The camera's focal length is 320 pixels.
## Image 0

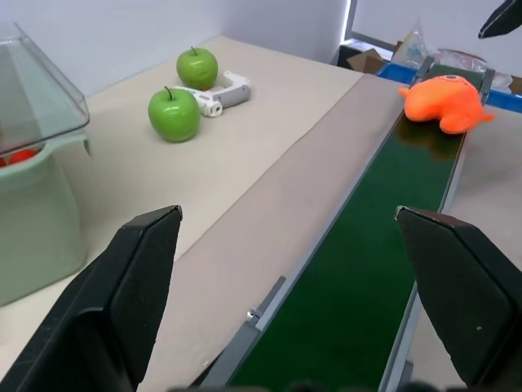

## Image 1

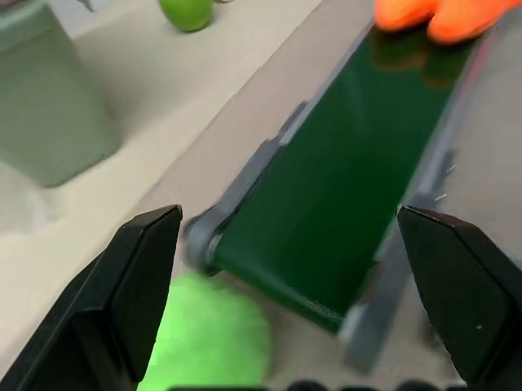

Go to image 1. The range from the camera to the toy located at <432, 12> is 235 millimeters.
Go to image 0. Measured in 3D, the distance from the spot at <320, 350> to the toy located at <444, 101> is 337 millimeters.
